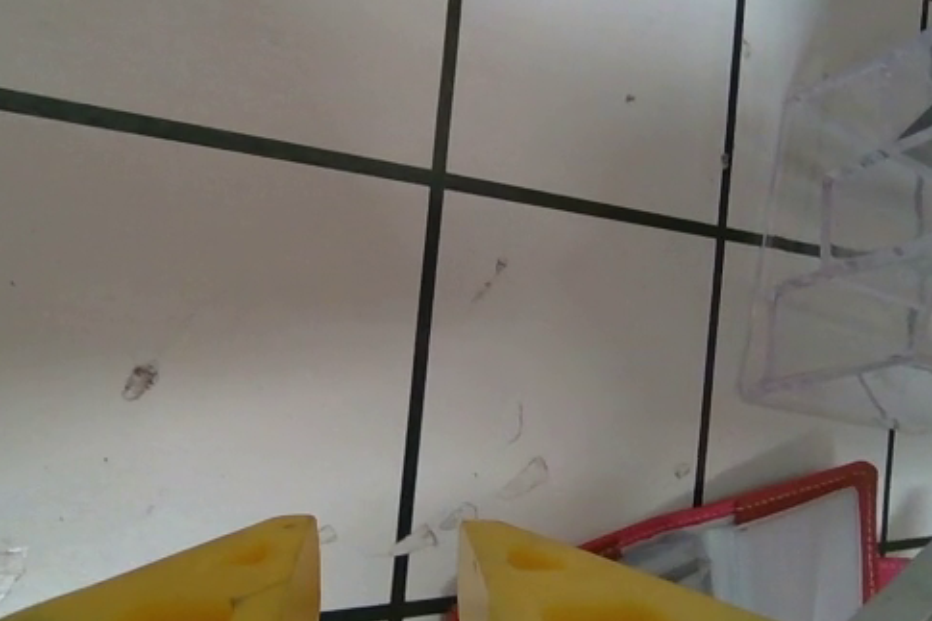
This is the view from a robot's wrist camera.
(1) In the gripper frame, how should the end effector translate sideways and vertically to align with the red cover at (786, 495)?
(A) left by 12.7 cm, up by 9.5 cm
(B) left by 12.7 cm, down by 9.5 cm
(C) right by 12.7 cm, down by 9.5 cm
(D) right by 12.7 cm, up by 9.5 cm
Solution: (C)
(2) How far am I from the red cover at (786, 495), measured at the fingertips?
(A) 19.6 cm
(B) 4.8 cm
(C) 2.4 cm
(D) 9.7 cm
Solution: (A)
